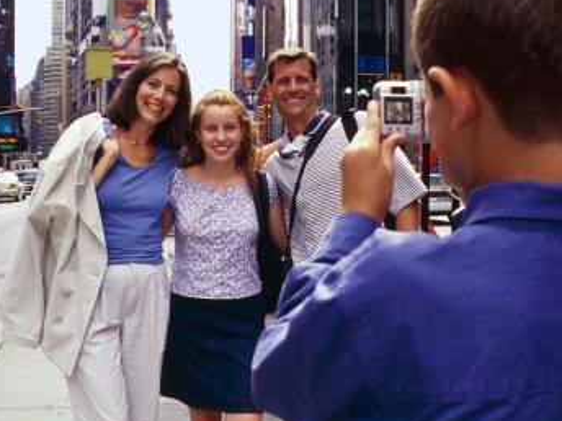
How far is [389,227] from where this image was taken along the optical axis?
3.41 m

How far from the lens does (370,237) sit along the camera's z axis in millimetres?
1112

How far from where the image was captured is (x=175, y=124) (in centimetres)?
354

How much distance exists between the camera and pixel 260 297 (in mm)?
3381

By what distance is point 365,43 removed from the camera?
5965 centimetres

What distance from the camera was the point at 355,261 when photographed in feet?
3.55

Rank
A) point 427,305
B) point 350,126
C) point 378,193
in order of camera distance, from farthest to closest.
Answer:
point 350,126 → point 378,193 → point 427,305

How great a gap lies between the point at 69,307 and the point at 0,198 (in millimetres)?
41687

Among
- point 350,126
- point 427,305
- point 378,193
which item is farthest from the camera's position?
point 350,126

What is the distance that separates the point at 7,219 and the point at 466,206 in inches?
1108

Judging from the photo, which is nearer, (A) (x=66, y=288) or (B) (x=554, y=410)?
(B) (x=554, y=410)

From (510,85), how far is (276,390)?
0.51 m

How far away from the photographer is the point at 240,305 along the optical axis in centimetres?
332

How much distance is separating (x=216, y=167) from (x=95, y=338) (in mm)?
825

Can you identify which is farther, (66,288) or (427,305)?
(66,288)

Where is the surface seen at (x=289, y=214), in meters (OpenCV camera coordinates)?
(0.04, 0.02, 3.47)

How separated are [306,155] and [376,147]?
7.13 ft

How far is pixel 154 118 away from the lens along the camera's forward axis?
342 centimetres

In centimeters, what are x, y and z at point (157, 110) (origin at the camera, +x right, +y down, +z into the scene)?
(-50, -40, 342)

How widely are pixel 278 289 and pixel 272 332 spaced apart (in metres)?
2.25

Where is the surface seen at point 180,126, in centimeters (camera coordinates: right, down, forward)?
(-42, -35, 353)

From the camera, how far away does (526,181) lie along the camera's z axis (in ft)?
3.53

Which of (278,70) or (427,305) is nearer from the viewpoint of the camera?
(427,305)
